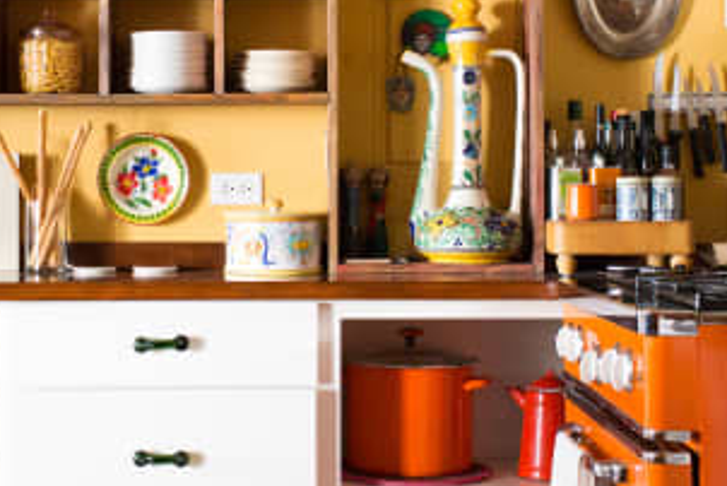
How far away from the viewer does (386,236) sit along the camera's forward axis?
3.62 m

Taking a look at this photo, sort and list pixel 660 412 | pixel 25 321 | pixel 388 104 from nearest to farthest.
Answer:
pixel 660 412, pixel 25 321, pixel 388 104

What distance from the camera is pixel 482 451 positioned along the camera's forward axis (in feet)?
12.3

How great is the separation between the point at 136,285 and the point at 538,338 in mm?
1123

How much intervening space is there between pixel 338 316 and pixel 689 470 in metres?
1.00

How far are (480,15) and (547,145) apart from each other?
0.38m

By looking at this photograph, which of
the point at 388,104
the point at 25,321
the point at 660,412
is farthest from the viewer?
the point at 388,104

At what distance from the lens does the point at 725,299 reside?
2363mm

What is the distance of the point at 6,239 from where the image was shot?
3.58m

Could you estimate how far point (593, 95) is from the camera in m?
3.72

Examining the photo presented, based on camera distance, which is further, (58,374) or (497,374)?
(497,374)

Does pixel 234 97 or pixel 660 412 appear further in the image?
pixel 234 97

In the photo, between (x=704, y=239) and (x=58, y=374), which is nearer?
(x=58, y=374)

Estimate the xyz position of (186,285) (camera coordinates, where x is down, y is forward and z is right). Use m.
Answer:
(0.09, 3.15, -0.39)

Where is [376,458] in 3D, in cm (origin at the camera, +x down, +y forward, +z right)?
(49, 336, 3)

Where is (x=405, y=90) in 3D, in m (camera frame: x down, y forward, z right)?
(-0.39, 3.68, 0.11)

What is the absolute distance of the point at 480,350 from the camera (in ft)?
12.3

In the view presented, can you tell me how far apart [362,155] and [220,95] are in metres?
0.45

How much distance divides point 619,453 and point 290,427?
0.86 m

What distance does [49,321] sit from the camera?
3137 millimetres

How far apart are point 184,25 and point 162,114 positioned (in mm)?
235

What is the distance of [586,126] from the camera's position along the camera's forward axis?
12.1ft

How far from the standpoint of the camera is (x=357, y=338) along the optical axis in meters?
3.64
